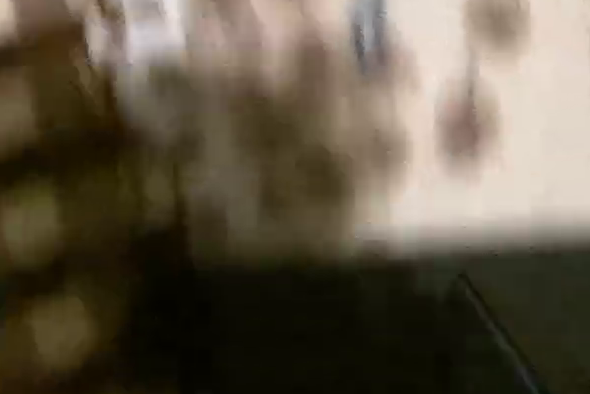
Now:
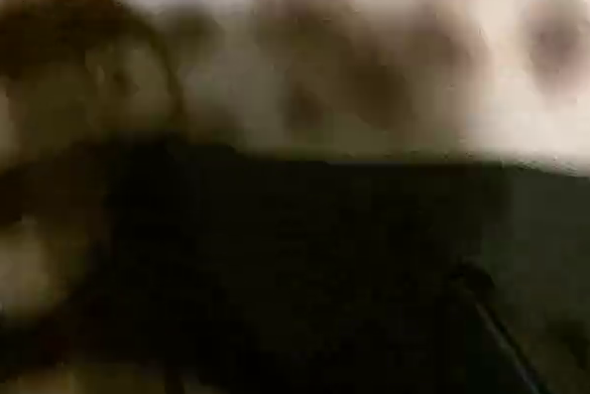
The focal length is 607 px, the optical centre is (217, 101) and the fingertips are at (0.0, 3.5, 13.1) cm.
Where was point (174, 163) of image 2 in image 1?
[176, 245]
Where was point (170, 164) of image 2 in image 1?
[173, 247]
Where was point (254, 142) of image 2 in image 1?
[235, 232]
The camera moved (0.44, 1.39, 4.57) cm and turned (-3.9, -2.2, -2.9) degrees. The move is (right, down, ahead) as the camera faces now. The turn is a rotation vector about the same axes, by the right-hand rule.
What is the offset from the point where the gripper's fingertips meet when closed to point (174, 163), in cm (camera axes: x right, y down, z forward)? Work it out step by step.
In image 1: (176, 245)
Lens distortion: too large to triangulate
Depth by eye: about 13.9 cm
Right of the camera = (x - centre x) * depth / focal length = (174 - 217) * 13.9 / 607 = -1.0 cm
Down from the camera = (y - centre y) * depth / focal length = (163 - 101) * 13.9 / 607 = 1.4 cm
Offset = (right, down, depth) - fingertips = (-1.0, 1.4, 13.9) - (0.0, 3.5, 13.1) = (-1.0, -2.1, 0.8) cm
Would closing now pinch that exact spot? maybe
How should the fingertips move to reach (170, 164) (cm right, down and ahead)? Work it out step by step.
In image 1: (173, 247)
Lens distortion: too large to triangulate
Depth by eye: about 13.9 cm
Right of the camera = (x - centre x) * depth / focal length = (170 - 217) * 13.9 / 607 = -1.1 cm
Down from the camera = (y - centre y) * depth / focal length = (164 - 101) * 13.9 / 607 = 1.4 cm
Offset = (right, down, depth) - fingertips = (-1.1, 1.4, 13.9) - (0.0, 3.5, 13.1) = (-1.1, -2.1, 0.8) cm
Would closing now pinch that exact spot? maybe
